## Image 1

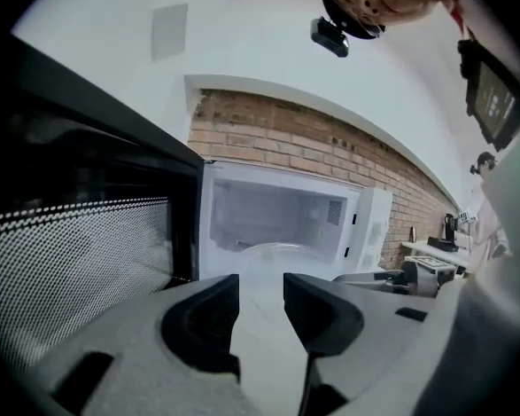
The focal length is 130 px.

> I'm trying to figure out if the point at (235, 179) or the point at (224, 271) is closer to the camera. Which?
point at (235, 179)
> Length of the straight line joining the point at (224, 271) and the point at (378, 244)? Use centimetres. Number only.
35.8
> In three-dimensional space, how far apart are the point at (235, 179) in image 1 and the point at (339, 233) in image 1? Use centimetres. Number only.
25.0
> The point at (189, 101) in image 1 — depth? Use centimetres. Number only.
45.9
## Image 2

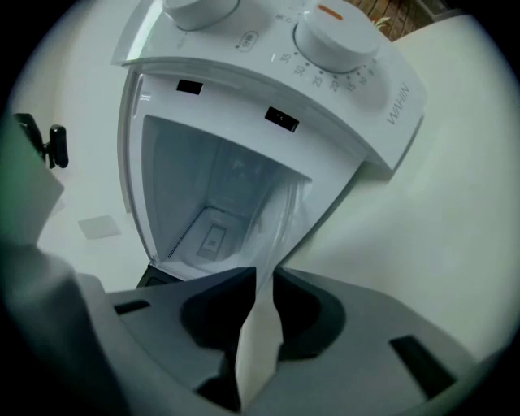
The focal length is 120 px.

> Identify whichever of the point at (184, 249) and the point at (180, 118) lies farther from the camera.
point at (184, 249)
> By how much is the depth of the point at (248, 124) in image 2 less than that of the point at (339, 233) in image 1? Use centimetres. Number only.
19.2
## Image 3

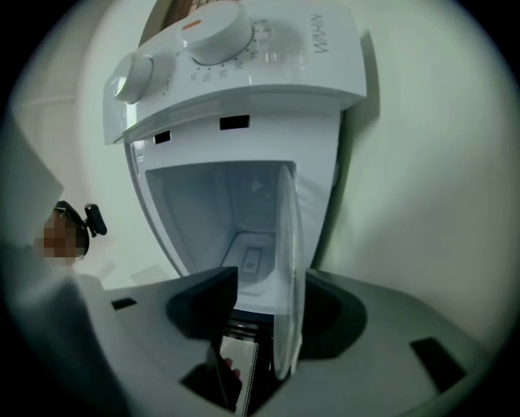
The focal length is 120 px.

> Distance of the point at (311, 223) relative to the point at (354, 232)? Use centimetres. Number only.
4.0
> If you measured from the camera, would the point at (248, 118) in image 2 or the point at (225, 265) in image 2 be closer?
point at (248, 118) in image 2
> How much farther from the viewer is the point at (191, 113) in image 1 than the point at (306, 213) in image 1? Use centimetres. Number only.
6.7
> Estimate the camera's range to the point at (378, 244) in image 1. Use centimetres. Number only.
24.7
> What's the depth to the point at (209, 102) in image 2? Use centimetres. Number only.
7.1
